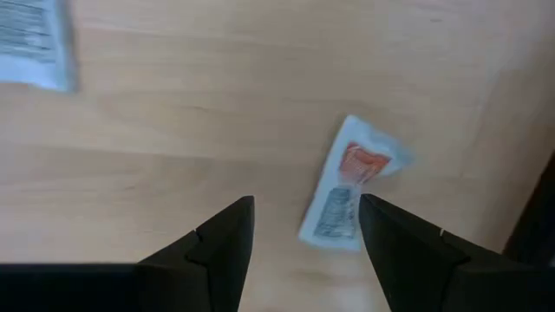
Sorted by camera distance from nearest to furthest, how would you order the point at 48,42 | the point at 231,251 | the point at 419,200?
1. the point at 231,251
2. the point at 48,42
3. the point at 419,200

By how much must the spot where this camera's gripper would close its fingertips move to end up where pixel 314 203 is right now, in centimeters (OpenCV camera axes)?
(0.6, 0.3, 2.0)

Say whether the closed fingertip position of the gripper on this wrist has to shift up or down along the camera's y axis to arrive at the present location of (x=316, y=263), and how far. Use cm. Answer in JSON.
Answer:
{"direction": "down", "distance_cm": 3.6}

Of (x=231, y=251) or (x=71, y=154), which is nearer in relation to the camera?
(x=231, y=251)

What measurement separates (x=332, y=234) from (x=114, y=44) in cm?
12.2

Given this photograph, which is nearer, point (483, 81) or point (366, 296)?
point (483, 81)

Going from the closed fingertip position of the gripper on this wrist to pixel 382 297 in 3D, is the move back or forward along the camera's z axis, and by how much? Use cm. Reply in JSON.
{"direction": "forward", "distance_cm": 4.3}

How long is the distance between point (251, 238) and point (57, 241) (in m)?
0.112

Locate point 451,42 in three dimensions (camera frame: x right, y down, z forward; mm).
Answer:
(63, -42, 103)

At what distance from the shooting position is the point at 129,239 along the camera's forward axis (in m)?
0.139

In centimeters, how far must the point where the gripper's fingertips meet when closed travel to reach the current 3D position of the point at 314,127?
3.2

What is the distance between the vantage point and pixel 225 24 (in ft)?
0.332

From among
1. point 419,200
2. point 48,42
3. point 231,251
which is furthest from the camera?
point 419,200

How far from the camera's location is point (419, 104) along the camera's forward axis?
0.111 metres

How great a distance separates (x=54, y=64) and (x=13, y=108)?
29 mm

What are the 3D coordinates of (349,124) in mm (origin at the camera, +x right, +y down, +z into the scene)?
(29, -14, 115)

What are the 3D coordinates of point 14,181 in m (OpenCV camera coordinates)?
(-0.121, 0.011, 0.128)

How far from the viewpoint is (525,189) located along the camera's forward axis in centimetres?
12.5

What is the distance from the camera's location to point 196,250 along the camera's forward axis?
0.207 feet

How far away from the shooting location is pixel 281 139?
0.118 metres

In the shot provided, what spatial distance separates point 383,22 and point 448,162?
0.066 meters

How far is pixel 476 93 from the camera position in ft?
0.359

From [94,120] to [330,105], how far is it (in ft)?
0.320

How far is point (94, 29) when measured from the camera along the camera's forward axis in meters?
0.102

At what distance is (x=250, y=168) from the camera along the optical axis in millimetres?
124

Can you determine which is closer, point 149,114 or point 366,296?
point 149,114

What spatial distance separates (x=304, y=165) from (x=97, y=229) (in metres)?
0.106
